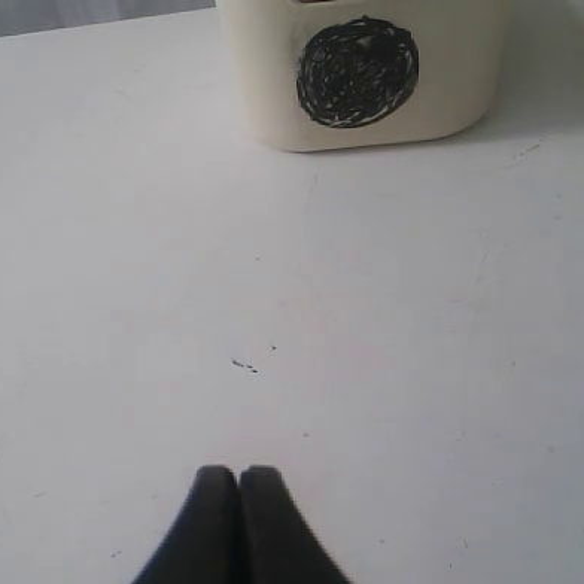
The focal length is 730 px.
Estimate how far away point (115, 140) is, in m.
0.48
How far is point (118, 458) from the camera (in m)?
0.27
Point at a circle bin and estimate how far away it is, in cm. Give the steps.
Position in the image: (337, 73)
Endpoints: (239, 75), (496, 75)
Size in pixels = 496 - 239 = 257 px
True size ≈ 12.9 cm
Depth = focal length * true size / size in pixels = 730 * 12.9 / 257 = 36.6 cm
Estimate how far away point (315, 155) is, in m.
0.42
